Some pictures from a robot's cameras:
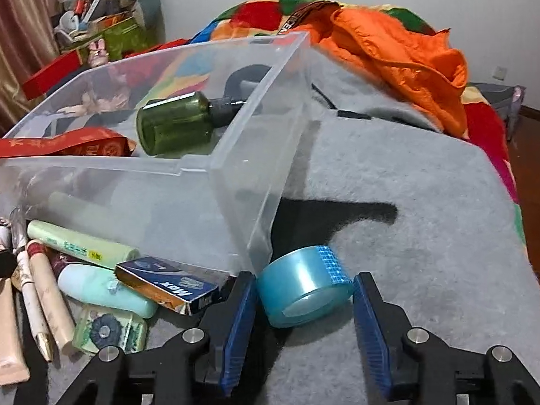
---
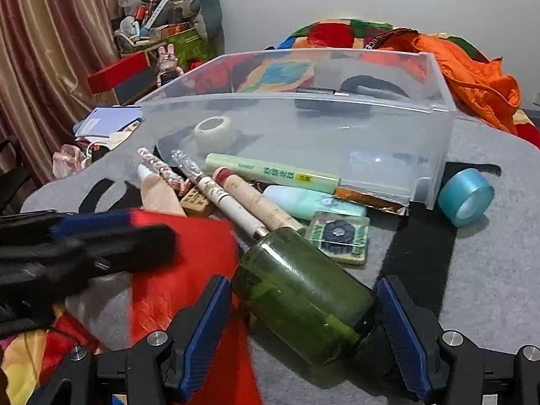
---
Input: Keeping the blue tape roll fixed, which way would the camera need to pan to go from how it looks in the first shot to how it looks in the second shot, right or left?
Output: left
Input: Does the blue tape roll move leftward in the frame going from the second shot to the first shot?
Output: yes
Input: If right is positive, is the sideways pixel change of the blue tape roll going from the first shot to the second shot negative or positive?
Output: positive
